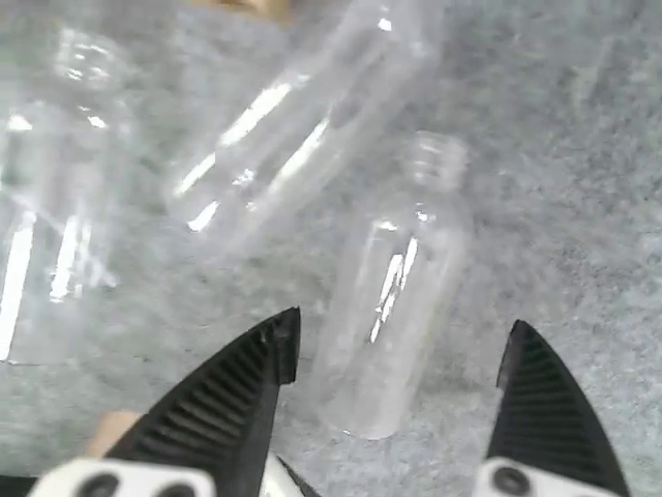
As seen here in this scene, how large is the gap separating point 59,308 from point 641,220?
0.777 feet

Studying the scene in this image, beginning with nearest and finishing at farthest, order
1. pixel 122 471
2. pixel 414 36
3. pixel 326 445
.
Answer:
pixel 122 471 → pixel 414 36 → pixel 326 445

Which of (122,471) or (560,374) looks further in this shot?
(560,374)

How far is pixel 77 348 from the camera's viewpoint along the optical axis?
208 mm

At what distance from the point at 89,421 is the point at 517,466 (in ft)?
0.71

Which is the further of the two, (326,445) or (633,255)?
(326,445)

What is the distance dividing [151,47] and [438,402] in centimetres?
18.5

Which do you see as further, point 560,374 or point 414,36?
point 414,36

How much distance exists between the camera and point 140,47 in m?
0.16

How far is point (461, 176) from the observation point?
0.17 m

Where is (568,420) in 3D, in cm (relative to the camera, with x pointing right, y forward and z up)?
(4.3, 8.8, -3.2)

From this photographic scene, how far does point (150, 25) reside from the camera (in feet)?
0.53

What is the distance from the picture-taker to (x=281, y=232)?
0.18 m

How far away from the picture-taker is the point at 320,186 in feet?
0.57

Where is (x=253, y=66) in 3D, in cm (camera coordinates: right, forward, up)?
(-3.1, 16.5, 6.4)

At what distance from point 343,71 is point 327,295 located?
0.09 metres

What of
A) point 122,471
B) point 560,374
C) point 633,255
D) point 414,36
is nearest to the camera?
point 122,471

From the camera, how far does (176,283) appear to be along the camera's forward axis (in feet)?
0.64

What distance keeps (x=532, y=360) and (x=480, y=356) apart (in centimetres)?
9.8

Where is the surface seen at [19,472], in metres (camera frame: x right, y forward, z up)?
(-0.166, 0.238, -0.115)

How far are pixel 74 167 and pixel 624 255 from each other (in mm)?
212

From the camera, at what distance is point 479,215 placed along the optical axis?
176 mm

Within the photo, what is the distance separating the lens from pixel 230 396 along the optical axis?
0.324 feet
